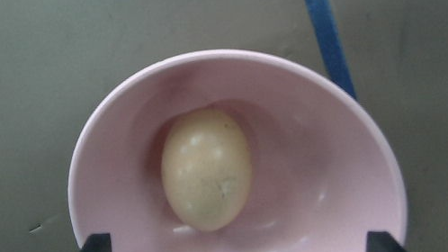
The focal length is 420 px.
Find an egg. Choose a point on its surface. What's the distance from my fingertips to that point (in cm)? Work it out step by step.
Where the fingertips would meet: pixel (236, 242), depth ≈ 16.0 cm
Egg: pixel (206, 159), depth ≈ 18.7 cm
Forward = object depth - fingertip depth = 18.7 - 16.0 = 2.7 cm
Right of the fingertips ≈ -1.1 cm
Down from the fingertips ≈ -2.8 cm
Total distance = √(forward² + right² + down²) = √(2.7² + (-1.1)² + (-2.8)²) = 4.0 cm
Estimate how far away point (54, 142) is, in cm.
23.6
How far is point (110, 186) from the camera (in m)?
0.209
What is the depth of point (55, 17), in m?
0.217
